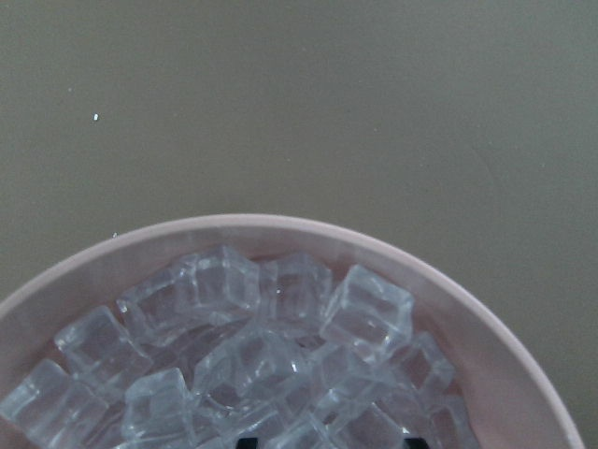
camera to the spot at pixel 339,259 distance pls 7.9 in
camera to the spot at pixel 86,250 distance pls 8.2 in
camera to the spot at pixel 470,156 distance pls 8.8 in
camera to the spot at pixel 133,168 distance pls 8.5 in
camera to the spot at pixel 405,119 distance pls 8.8 in
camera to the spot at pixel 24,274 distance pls 8.3 in
